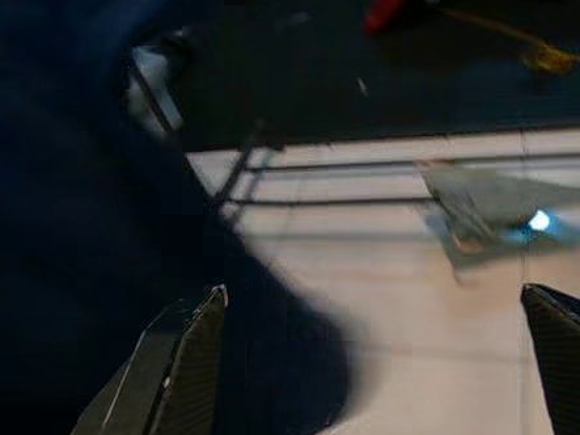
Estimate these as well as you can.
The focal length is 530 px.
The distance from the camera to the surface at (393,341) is 88.3 centimetres.
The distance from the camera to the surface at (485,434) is 76.0 centimetres.
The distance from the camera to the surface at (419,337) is 87.6 centimetres.
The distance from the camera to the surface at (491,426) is 76.3 centimetres.
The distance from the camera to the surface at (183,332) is 8.9 centimetres.
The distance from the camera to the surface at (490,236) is 91.1 centimetres.
